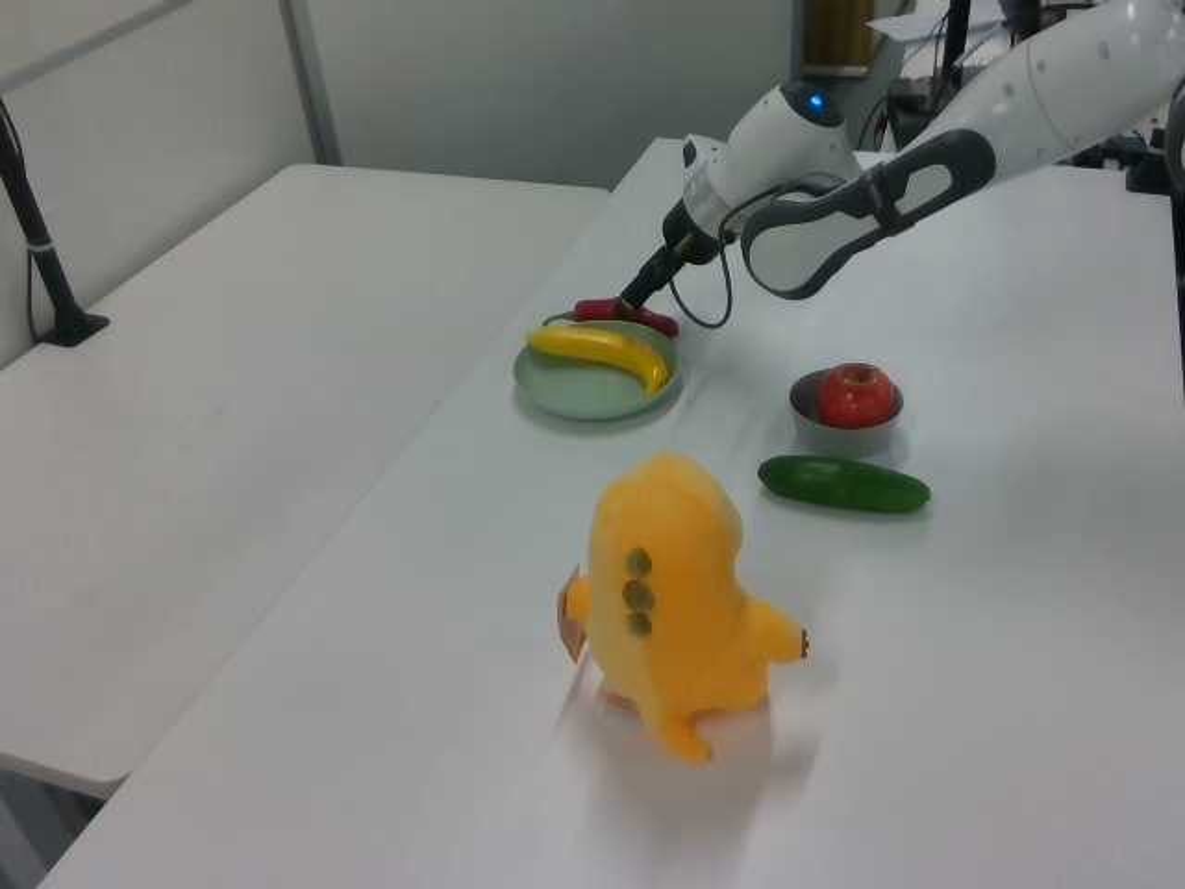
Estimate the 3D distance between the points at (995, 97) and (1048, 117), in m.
0.048
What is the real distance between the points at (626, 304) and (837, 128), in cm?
32.9
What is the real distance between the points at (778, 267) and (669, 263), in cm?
21.4
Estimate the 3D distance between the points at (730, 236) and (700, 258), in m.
0.058
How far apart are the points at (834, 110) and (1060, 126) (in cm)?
23.6
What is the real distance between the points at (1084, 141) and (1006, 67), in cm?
9.3
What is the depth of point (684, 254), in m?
1.271
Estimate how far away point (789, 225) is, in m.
1.083
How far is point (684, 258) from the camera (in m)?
1.275
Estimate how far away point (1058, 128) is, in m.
0.970
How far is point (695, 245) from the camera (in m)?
1.257
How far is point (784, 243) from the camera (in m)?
1.088
